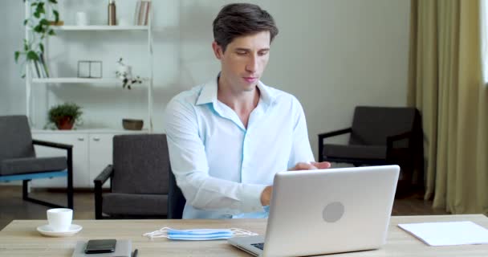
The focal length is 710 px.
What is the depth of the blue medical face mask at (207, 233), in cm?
191.4
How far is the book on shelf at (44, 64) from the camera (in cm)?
630.1
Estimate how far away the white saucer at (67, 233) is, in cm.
193.1
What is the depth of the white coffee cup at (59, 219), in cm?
193.8
